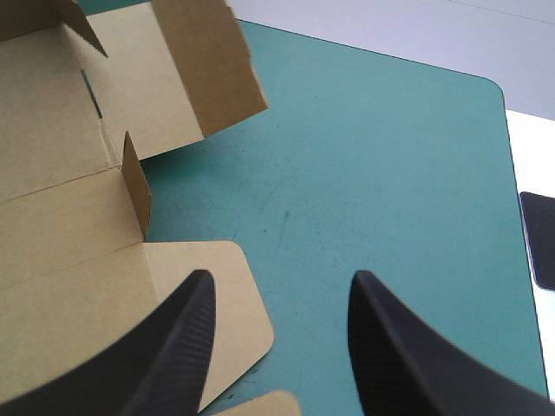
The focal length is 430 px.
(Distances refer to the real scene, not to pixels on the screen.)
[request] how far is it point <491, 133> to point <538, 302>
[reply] ~26.6 centimetres
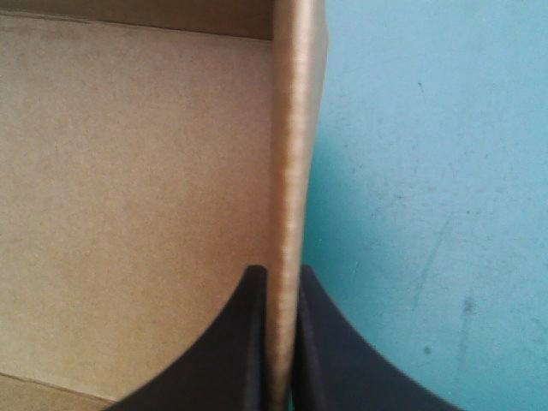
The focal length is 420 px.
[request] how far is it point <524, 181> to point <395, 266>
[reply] ~9.6 centimetres
